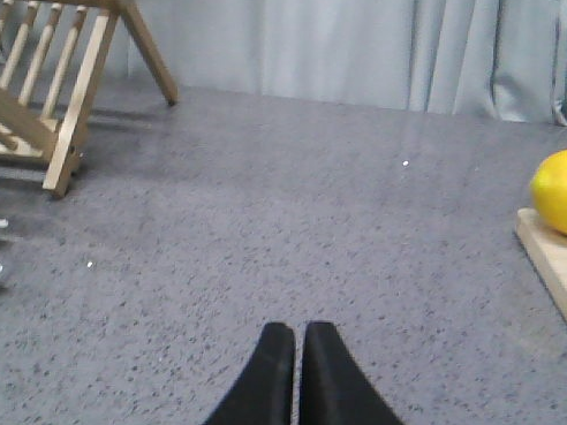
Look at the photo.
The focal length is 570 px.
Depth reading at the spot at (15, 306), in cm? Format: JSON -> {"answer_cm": 31.2}
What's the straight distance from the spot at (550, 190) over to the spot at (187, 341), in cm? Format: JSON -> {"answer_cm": 25.2}
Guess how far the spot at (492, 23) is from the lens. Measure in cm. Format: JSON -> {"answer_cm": 67.8}
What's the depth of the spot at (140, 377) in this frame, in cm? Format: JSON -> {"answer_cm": 27.1}
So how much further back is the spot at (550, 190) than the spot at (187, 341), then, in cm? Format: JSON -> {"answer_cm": 7.7}
